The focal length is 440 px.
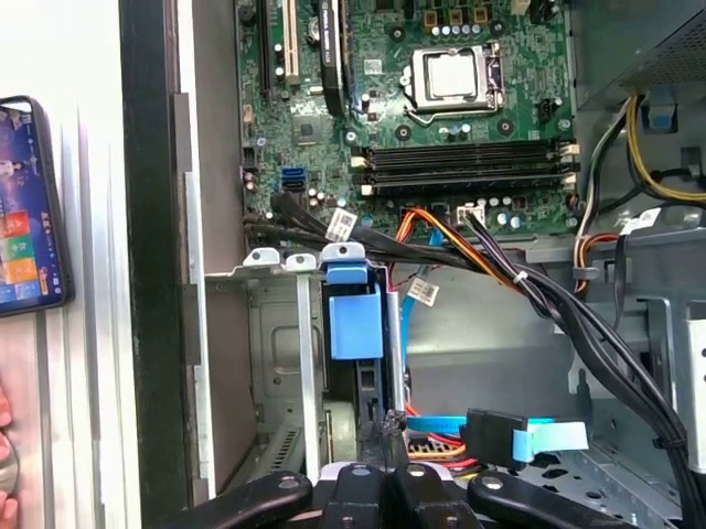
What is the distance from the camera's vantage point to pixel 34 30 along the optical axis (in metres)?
0.35

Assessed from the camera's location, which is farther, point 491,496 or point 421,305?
point 421,305

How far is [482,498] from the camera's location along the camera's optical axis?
0.340 ft

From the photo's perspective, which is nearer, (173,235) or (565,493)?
(173,235)

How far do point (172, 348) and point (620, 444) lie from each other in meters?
0.29

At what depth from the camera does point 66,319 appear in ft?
1.13

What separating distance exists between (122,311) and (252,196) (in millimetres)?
140

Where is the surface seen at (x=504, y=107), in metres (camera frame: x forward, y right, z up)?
(0.319, 0.111, 0.119)

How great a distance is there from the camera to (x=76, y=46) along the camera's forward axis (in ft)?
1.13

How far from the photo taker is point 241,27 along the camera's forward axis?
32.5cm

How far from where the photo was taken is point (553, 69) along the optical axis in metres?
0.32

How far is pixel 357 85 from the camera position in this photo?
0.32m

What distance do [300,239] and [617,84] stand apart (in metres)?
0.23

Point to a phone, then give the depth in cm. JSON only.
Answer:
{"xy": [28, 203], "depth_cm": 33.3}

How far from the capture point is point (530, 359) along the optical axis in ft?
1.09

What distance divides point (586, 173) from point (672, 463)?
0.20 meters

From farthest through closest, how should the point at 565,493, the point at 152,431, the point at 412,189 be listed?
the point at 412,189, the point at 565,493, the point at 152,431

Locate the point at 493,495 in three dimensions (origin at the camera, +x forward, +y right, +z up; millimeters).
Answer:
(103, 34, -54)
